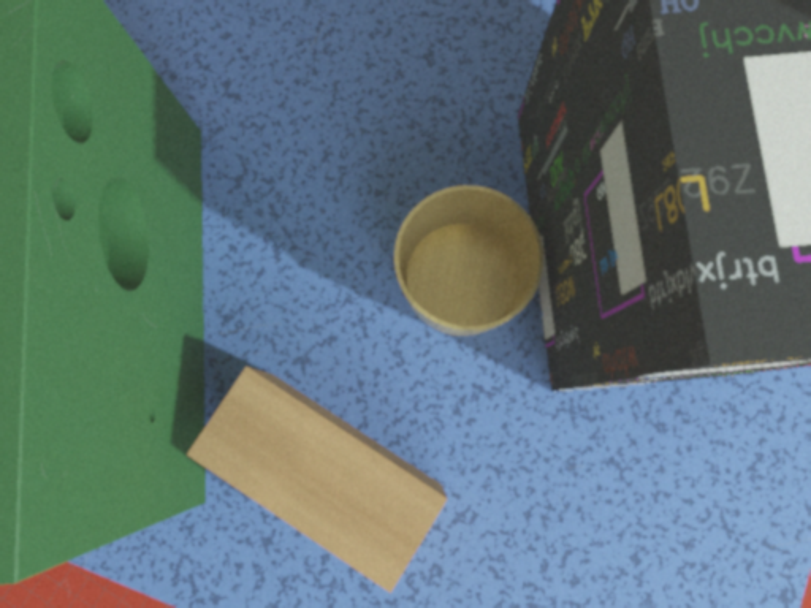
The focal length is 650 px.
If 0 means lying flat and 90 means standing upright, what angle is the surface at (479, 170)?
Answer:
0 degrees.
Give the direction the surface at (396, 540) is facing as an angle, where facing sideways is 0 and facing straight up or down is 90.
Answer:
90 degrees.
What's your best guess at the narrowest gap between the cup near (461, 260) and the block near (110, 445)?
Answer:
9.1 centimetres.
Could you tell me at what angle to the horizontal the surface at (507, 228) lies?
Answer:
85 degrees.
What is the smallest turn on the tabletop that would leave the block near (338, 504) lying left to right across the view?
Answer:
32 degrees.
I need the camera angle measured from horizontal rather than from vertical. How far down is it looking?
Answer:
80 degrees.
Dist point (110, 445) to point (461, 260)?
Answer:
16.8 centimetres.
